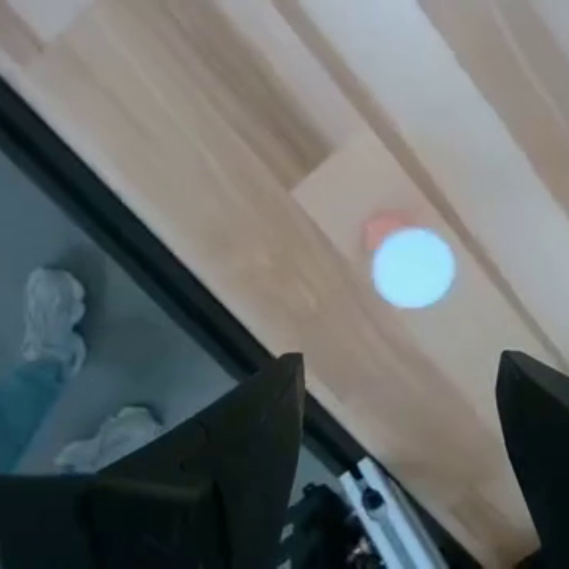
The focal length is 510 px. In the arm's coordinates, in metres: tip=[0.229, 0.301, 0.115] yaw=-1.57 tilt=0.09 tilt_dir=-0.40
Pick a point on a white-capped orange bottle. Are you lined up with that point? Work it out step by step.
White-capped orange bottle: pixel (414, 264)
Where the gripper would land: (379, 297)
Error right in the picture ≈ 0.011 m
Error up in the picture ≈ 0.010 m
Picture right, in the arm's axes = (cos(yaw), sin(yaw)) = (cos(-1.57), sin(-1.57)) = (0.001, -1.000)
Picture up, in the arm's axes = (-sin(yaw), cos(yaw)) = (1.000, 0.001)
Move = error right × picture right + error up × picture up = 0.011 × (0.001, -1.000) + 0.010 × (1.000, 0.001) = (0.010, -0.011) m
Goal = tip + move = (0.229, 0.301) + (0.010, -0.011) = (0.239, 0.290) m
Length of the move = √(0.010² + (-0.011)²) = 0.015 m
Lined up (within 0.02 m)? 0.015 < 0.02, so yes
